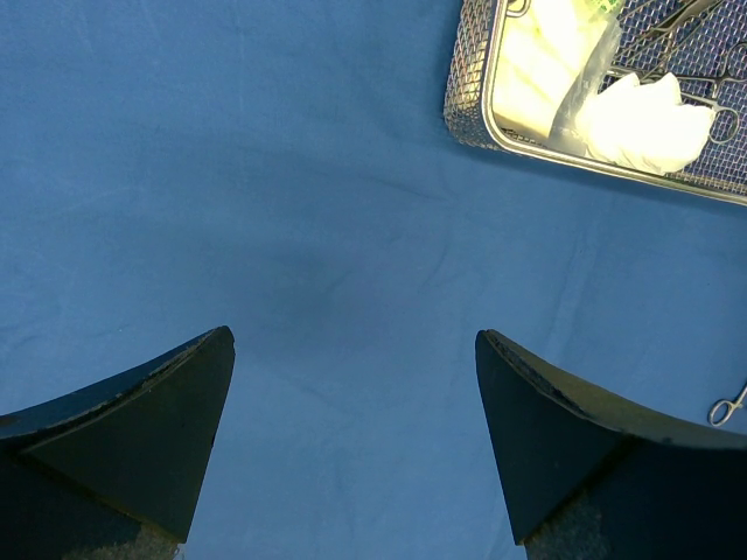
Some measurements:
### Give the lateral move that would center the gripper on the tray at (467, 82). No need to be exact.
6 cm right

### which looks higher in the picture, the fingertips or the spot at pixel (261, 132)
the spot at pixel (261, 132)

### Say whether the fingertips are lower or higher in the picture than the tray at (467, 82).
lower

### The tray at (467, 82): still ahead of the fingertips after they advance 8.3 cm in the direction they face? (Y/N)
Y

